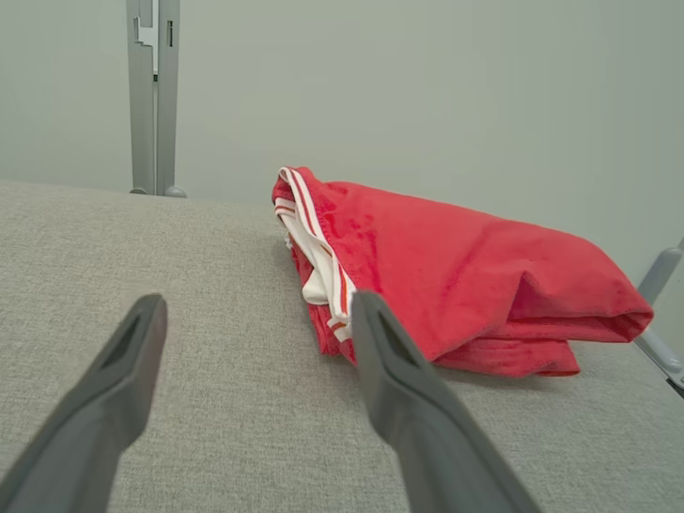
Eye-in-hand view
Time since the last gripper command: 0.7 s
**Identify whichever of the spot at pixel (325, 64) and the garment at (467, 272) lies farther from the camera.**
the spot at pixel (325, 64)

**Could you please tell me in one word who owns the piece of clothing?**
Unknown

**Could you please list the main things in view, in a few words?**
Folded red garment, grey fabric surface, gripper fingers, metal posts, pale wall

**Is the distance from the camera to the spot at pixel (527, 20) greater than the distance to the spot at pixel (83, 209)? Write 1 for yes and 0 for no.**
1

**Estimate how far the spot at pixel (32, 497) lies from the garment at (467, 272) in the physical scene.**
26.3 centimetres

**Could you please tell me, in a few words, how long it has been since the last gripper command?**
0.7 seconds

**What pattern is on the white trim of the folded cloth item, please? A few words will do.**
Thin red stripes

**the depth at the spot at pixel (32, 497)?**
5.4 centimetres

